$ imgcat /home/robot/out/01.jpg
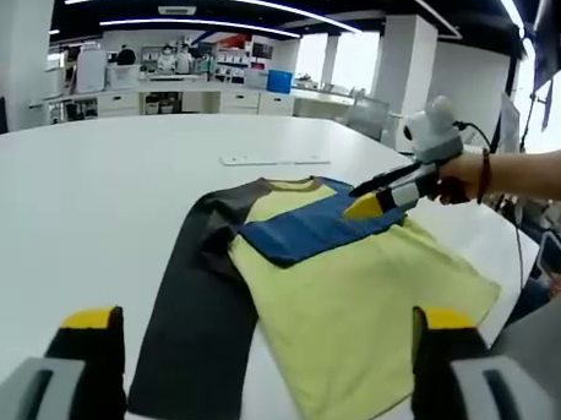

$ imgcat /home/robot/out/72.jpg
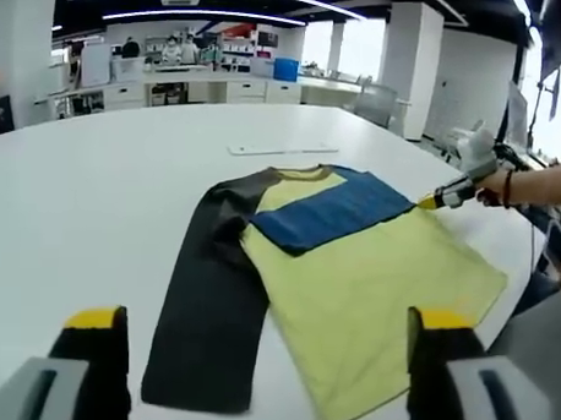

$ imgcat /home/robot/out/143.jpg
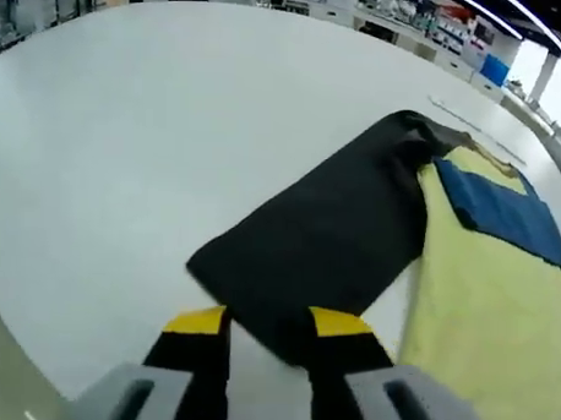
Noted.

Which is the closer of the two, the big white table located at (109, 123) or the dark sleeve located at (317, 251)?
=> dark sleeve
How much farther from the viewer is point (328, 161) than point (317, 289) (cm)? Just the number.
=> 7.5
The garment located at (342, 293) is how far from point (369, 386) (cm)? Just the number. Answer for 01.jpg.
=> 12.0
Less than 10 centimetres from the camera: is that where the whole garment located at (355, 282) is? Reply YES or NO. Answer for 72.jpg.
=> NO.
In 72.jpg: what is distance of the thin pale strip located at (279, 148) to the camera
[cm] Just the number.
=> 64.4
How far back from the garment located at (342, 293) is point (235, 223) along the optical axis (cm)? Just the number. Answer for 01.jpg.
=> 7.8
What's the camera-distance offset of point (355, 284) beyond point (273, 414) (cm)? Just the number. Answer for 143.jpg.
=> 5.3
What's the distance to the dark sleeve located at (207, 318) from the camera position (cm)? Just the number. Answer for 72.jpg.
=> 22.2
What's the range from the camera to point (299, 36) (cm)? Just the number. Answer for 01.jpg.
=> 587.8
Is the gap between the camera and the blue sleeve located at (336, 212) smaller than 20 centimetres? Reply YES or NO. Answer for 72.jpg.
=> NO.
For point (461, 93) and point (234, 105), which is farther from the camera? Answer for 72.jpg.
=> point (461, 93)
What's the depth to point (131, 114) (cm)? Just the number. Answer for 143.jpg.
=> 21.7
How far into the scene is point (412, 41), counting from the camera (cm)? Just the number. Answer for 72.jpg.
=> 327.0
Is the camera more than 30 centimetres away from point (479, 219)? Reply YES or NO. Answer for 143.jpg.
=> NO.
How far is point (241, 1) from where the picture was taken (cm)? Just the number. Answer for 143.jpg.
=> 205.0
